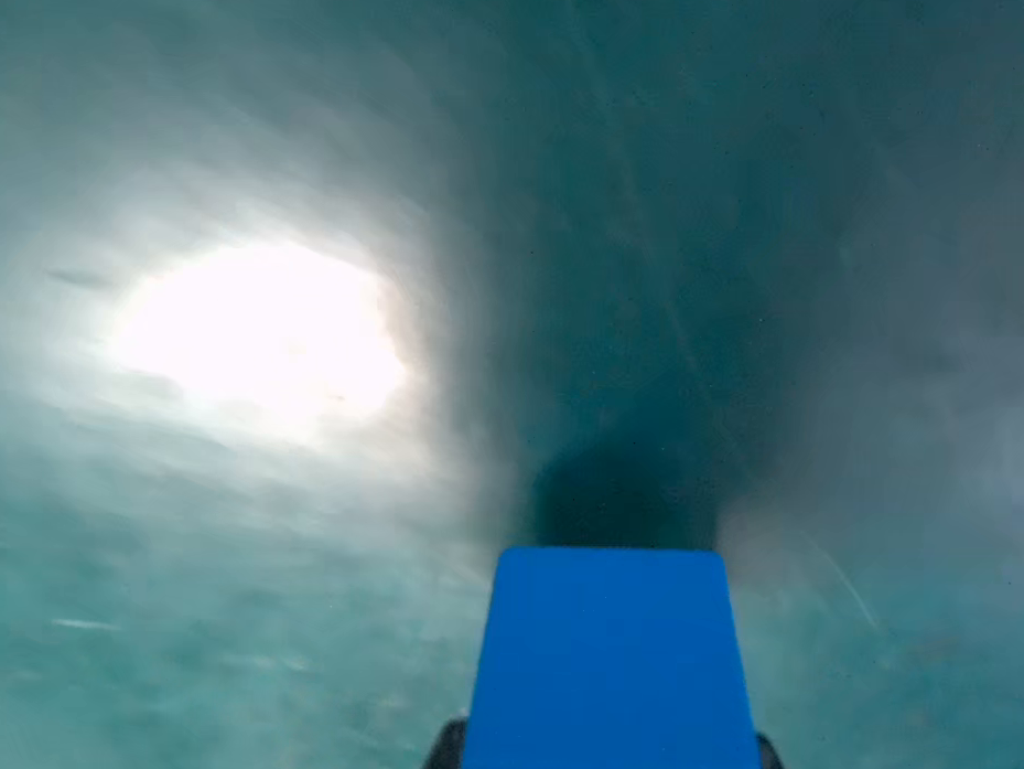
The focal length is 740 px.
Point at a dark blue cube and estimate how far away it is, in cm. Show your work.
Location: (611, 759)
Edge pixels: (465, 745), (758, 752)
Apparent size = √((758 − 465)² + (752 − 745)²) = 293 px
True size ≈ 2.8 cm
Distance = focal length × true size ÷ apparent size = 740 × 2.8 ÷ 293 = 7.1 cm
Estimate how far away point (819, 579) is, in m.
0.114
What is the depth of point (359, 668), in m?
0.120
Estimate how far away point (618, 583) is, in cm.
8.8
